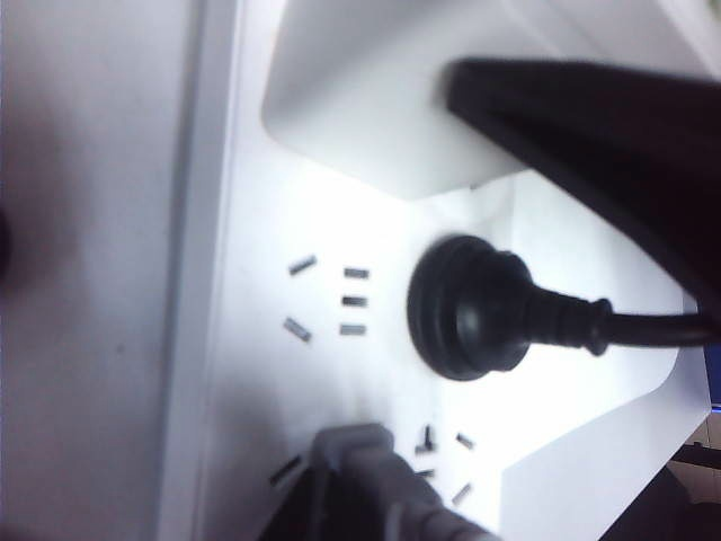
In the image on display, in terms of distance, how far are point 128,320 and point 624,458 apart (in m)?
0.34

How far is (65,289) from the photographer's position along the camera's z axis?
0.10 m

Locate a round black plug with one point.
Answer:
(468,308)

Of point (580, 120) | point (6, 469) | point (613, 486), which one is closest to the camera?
point (580, 120)

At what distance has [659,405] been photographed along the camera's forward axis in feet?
1.25

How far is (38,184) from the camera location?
0.312 feet

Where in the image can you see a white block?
(372, 102)

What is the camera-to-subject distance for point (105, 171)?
0.10 metres

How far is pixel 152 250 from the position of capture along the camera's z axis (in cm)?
10.7

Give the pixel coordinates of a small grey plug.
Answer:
[366, 479]

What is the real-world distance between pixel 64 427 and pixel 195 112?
0.07 metres

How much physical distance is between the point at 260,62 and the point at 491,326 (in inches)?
2.85

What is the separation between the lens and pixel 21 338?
93 millimetres

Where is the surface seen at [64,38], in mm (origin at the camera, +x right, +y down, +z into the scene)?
(-59, -45, 99)

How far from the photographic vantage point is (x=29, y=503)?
0.304 ft

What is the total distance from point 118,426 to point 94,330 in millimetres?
20

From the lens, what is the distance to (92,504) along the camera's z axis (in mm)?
99

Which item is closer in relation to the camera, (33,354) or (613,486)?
(33,354)

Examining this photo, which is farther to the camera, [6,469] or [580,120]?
[6,469]

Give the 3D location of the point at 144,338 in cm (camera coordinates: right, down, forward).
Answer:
(-4.6, 1.4, 10.6)
